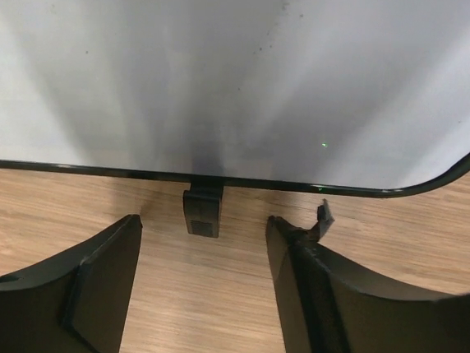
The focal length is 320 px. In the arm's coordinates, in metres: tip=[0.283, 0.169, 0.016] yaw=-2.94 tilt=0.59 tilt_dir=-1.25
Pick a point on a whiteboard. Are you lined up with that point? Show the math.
Whiteboard: pixel (314, 86)
Going straight down, the gripper lands at: (202, 224)
Error right in the picture ~ 0.035 m
Error up in the picture ~ 0.061 m
Picture right, in the arm's axes = (cos(yaw), sin(yaw)) = (cos(-2.94), sin(-2.94)) = (-0.980, -0.200)
Picture up, in the arm's axes = (-sin(yaw), cos(yaw)) = (0.200, -0.980)
Move = error right * picture right + error up * picture up = 0.035 * (-0.980, -0.200) + 0.061 * (0.200, -0.980) = (-0.022, -0.067) m
Goal = tip + move = (0.283, 0.169) + (-0.022, -0.067) = (0.261, 0.102) m
Length of the move = sqrt((-0.022)**2 + (-0.067)**2) = 0.071 m
Lined up (within 0.02 m)? 0.071 >= 0.02, so no
